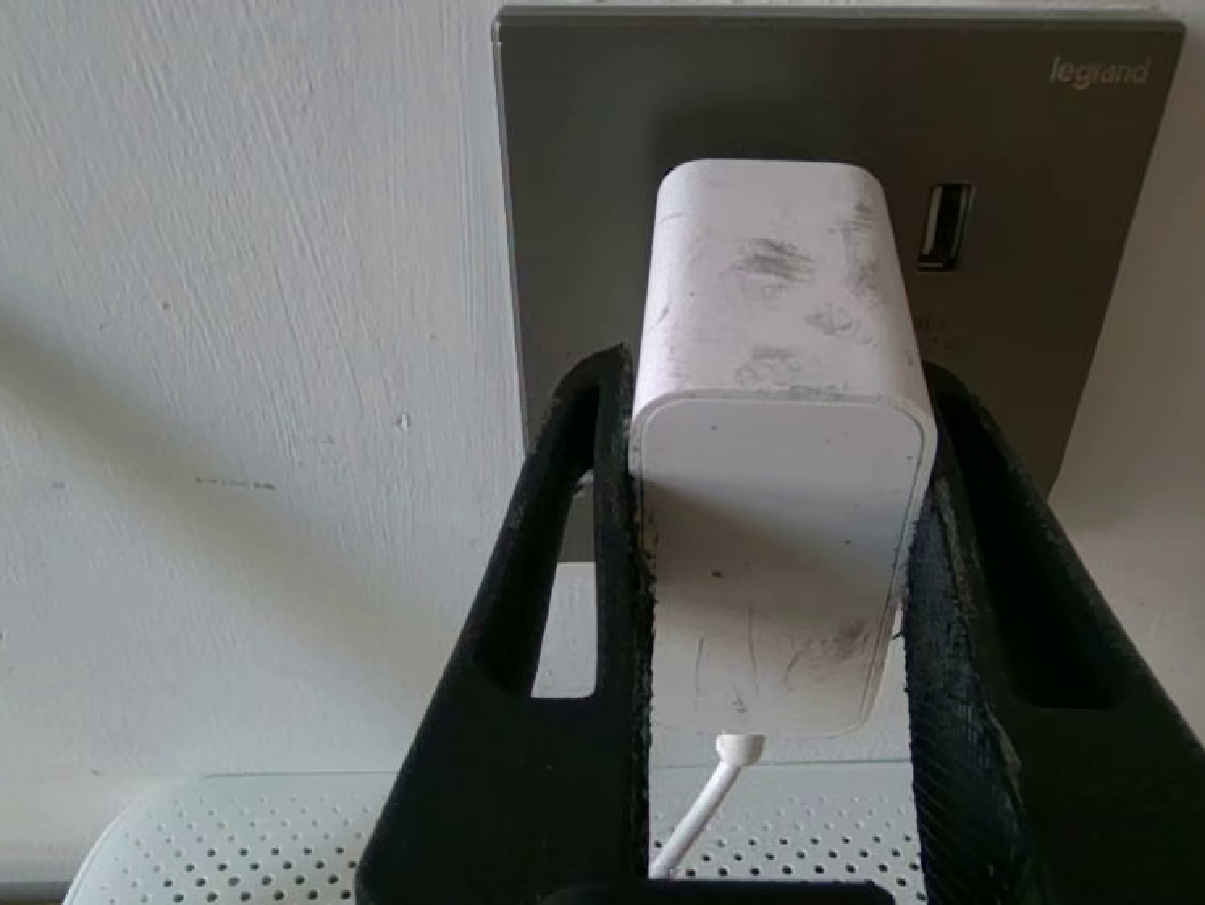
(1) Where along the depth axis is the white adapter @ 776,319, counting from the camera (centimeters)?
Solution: About 10.8 centimeters.
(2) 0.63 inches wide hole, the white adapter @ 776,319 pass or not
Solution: No.
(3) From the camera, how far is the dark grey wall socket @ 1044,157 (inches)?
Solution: Its depth is about 5.6 inches.
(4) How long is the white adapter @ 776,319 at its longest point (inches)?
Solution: Around 2.8 inches long.
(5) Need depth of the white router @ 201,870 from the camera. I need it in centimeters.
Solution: About 19.5 centimeters from the camera.
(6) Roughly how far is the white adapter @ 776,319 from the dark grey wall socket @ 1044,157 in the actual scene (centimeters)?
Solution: ~6.0 centimeters
